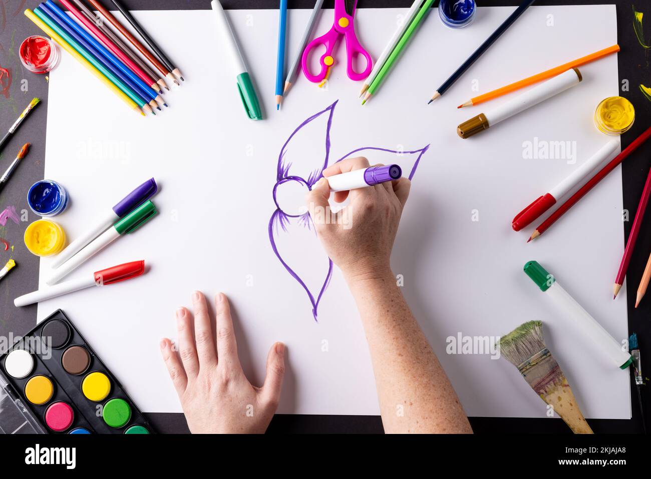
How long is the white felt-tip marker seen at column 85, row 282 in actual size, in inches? 5 in
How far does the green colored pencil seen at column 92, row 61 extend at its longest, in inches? 6 in
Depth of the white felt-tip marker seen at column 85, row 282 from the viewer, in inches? 22 in
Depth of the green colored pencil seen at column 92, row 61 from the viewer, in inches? 23 in
